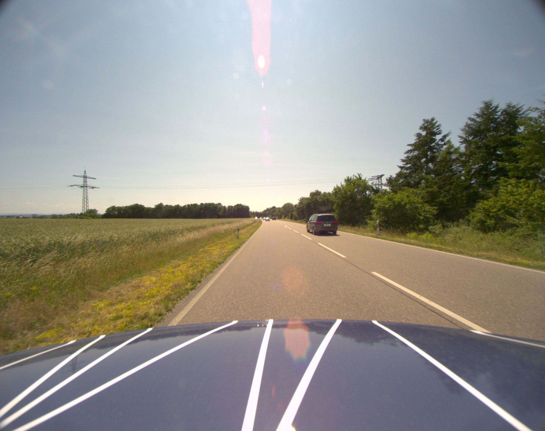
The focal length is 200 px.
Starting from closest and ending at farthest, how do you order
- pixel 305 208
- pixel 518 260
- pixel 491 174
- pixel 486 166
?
1. pixel 518 260
2. pixel 491 174
3. pixel 486 166
4. pixel 305 208

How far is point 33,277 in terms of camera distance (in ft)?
16.4

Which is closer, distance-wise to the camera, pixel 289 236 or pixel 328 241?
pixel 328 241

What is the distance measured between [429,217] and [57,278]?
22.2 metres

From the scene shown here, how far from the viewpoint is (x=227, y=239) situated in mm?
16349

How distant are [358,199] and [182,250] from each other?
77.9 ft

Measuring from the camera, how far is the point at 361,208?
26.1 m

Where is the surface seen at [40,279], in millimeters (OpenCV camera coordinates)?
(-5818, 1611, 5002)

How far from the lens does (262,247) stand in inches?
437

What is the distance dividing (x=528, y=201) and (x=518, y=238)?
5704 millimetres

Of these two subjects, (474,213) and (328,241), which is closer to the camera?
(328,241)

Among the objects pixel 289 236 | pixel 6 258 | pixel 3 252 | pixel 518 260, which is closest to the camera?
pixel 6 258

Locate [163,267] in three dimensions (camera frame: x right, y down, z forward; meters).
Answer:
(-4.11, 1.96, 7.52)

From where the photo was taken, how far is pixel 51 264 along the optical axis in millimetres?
6492

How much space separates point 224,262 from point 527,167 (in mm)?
21845

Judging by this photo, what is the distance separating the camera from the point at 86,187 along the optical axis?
55.6 meters

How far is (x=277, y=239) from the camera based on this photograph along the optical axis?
48.3ft

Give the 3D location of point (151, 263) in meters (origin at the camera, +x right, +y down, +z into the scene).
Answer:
(-4.64, 1.84, 7.69)

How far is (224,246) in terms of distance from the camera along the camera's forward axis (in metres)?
11.6

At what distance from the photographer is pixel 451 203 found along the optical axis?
68.7ft

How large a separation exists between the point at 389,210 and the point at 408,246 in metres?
8.85

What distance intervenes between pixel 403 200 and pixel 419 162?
1321 centimetres

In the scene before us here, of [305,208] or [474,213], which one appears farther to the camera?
[305,208]
